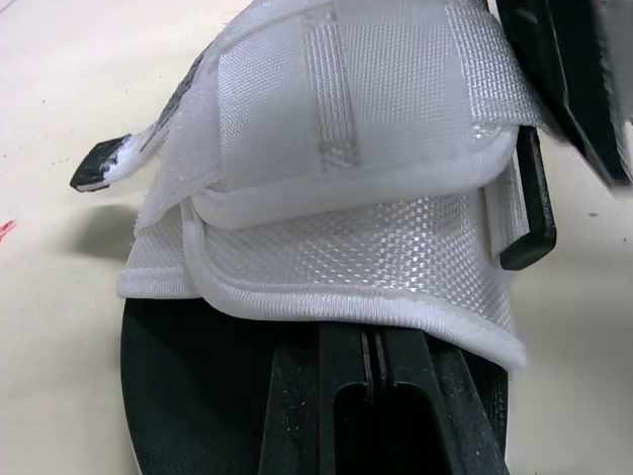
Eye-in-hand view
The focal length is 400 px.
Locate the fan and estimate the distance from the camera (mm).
no fan in this image
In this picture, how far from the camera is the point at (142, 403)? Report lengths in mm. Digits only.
94
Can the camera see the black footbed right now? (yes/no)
yes
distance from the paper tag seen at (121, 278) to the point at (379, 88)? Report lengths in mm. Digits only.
paper tag not visible
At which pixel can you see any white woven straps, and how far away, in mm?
(356, 124), 68mm
